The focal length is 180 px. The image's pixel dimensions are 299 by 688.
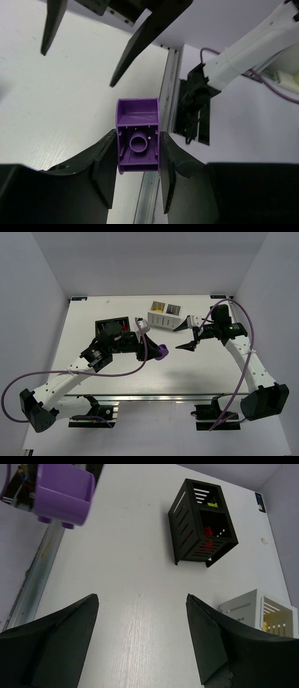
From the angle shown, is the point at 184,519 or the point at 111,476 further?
the point at 111,476

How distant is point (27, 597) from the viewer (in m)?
0.375

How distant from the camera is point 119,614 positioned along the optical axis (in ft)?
1.358

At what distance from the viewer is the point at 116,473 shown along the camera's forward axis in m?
0.592

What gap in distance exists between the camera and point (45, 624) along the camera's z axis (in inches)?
3.34

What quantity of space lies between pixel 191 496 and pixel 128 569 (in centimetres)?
23.8

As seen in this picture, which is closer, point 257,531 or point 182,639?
point 182,639

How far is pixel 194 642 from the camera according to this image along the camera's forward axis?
0.419ft

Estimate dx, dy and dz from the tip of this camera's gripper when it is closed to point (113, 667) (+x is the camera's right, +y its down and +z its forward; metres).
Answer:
(-0.066, 0.164, 0.219)

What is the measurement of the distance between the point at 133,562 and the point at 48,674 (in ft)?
1.338

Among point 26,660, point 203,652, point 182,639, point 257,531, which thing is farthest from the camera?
point 257,531

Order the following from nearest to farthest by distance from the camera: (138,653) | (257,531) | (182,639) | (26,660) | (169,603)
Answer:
1. (26,660)
2. (138,653)
3. (182,639)
4. (169,603)
5. (257,531)

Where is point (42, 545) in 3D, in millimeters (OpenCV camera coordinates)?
(-253, -79, 430)

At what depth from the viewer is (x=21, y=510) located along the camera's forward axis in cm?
44.6

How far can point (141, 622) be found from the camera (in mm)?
420

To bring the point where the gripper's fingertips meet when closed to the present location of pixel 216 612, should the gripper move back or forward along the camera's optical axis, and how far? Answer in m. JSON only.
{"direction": "back", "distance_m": 0.042}

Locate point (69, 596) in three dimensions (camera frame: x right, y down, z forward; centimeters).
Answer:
(-17.6, 3.9, 39.9)

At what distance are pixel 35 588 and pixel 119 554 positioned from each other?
0.203 m

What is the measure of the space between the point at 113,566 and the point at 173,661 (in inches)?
10.46

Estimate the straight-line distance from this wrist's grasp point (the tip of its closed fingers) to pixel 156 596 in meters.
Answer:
0.311

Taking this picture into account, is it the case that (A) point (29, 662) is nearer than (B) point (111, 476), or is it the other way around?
(A) point (29, 662)

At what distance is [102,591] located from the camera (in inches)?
16.72

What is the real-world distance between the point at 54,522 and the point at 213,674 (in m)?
0.501

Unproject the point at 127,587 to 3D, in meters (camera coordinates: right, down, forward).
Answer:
(-0.054, 0.021, 0.445)

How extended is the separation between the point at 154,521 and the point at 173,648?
36.6 centimetres

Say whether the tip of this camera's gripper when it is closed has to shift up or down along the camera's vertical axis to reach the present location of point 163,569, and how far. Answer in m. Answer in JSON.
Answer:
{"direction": "up", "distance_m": 0.042}

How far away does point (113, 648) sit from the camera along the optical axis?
1.255 feet
